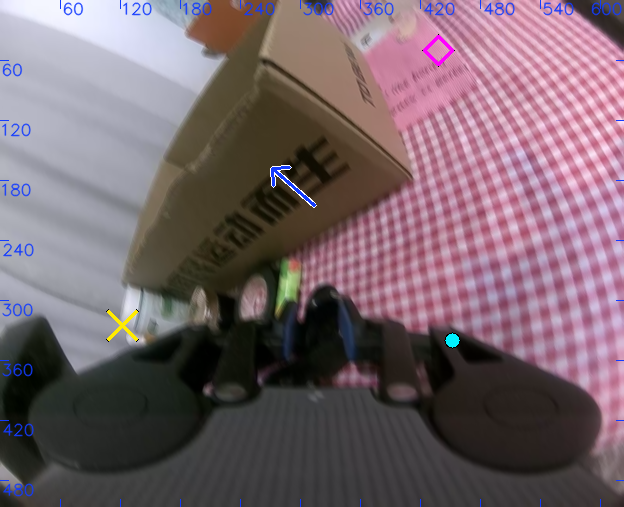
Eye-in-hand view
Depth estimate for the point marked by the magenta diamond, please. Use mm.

186

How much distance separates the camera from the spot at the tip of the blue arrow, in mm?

154

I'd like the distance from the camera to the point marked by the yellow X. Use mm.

259

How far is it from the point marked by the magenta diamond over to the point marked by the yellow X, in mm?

409

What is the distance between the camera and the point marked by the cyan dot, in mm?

80

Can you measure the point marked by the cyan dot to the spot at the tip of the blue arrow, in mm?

122

